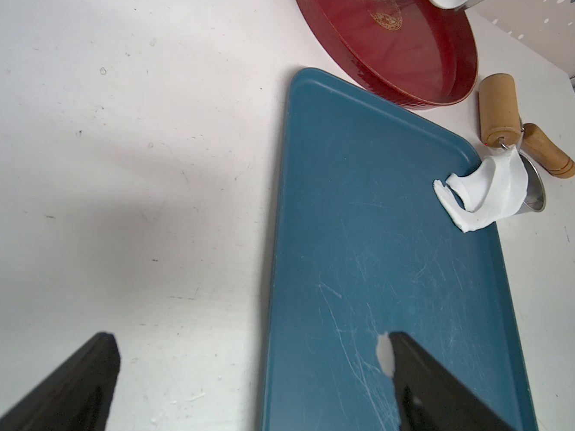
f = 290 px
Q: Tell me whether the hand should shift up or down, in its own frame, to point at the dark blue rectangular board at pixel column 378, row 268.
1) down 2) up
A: 1
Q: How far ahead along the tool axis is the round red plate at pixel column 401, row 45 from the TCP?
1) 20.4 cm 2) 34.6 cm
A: 2
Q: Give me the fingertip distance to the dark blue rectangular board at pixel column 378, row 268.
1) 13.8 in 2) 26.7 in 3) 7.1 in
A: 3
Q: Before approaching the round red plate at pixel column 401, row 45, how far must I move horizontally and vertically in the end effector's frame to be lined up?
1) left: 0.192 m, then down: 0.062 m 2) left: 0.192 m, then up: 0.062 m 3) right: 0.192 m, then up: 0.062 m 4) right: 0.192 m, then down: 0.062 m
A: 3
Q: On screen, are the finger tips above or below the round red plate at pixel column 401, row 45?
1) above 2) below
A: 2
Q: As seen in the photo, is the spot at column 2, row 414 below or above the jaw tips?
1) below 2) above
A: 1
